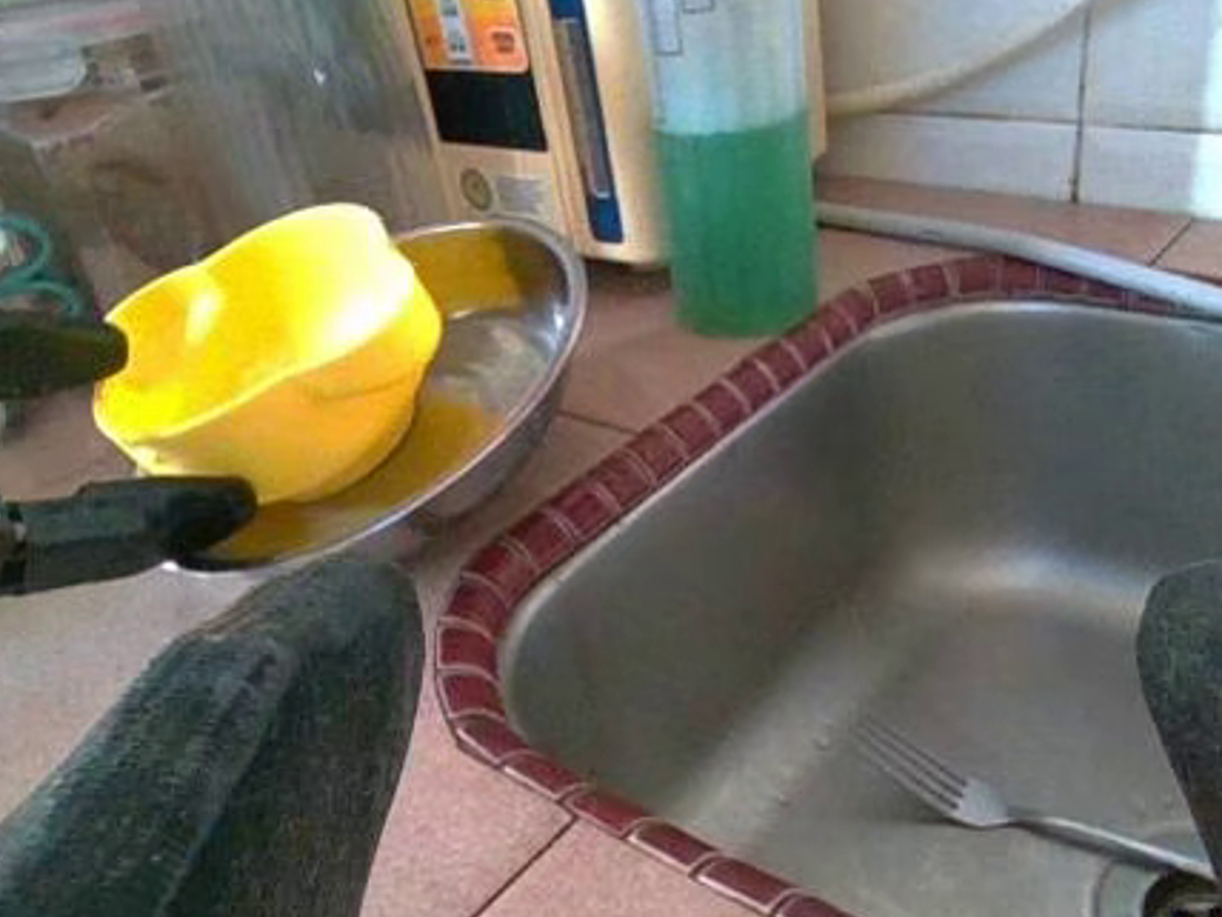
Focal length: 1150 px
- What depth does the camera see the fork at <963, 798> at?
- 46.0 cm
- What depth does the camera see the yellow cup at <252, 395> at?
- 32.5 cm
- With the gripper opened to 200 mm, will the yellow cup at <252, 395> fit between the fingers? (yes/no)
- yes
